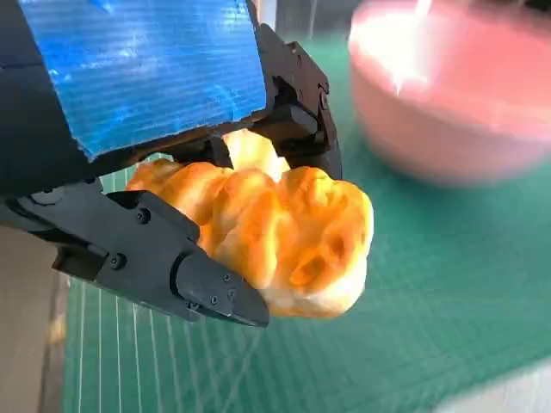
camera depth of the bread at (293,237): 0.114 m
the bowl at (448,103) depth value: 0.208 m
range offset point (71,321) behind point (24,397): 0.027 m
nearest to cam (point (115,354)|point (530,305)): point (115,354)
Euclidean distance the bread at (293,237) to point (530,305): 0.220 m
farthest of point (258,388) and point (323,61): point (323,61)
